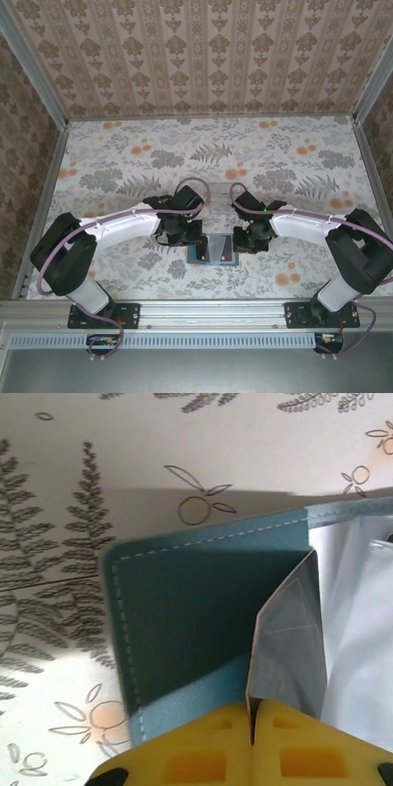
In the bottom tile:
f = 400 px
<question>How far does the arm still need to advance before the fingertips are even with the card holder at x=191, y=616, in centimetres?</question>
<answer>2.3</answer>
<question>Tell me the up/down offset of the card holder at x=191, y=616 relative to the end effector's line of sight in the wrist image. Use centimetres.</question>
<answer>up: 1.4</answer>
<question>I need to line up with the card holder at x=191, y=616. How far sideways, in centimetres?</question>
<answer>left: 1.6</answer>
